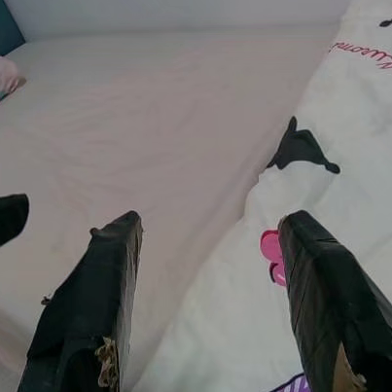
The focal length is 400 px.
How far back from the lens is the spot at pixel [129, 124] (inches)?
32.5 inches or so.
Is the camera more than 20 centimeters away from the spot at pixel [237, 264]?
Yes.
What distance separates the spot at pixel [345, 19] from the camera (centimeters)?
79.7 centimeters.
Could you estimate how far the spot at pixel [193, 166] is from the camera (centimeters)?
Looks like 66.9 centimeters.
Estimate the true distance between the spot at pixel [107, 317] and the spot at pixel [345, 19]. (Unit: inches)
About 34.6 inches apart.
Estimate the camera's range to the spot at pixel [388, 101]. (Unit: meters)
Somewhere near 0.564 meters.
